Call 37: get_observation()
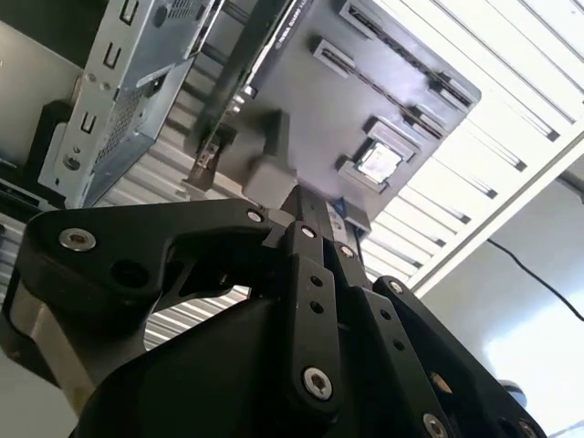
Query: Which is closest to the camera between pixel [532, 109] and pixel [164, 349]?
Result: Pixel [164, 349]
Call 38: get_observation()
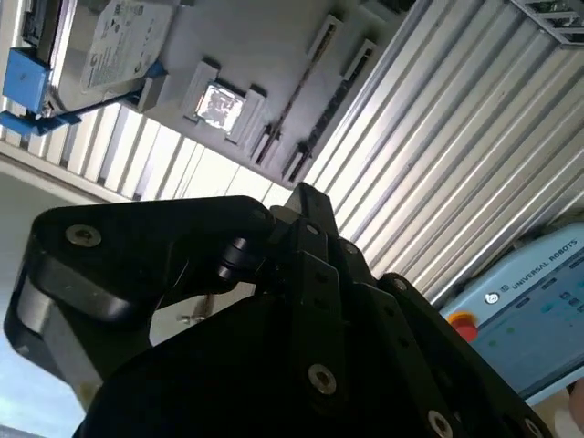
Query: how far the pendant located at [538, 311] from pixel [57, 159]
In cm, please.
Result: 56.7cm
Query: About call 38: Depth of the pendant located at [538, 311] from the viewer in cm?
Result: 42.4cm
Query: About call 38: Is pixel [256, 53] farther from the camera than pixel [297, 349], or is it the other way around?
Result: Pixel [256, 53]
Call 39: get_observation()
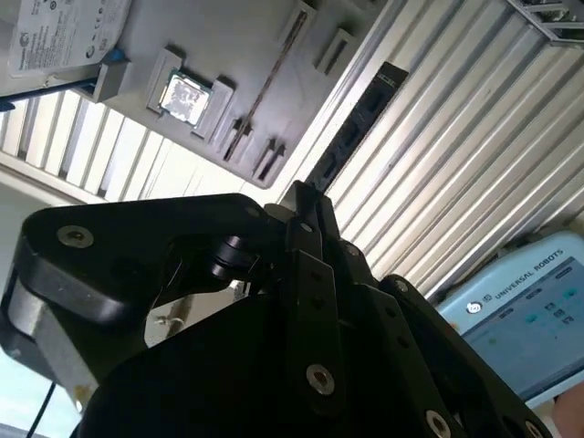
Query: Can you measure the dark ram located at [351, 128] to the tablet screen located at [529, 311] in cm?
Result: 33.9cm
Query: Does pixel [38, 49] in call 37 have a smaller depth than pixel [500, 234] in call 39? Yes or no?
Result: Yes
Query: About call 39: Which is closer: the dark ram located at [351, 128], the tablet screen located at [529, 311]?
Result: The dark ram
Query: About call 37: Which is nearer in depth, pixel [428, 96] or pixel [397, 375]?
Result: Pixel [397, 375]
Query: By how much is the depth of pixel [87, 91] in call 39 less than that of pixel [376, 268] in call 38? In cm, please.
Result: 16.6cm
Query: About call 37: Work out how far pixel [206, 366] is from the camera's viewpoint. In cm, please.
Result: 6.4cm
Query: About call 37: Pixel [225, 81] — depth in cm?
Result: 33.1cm
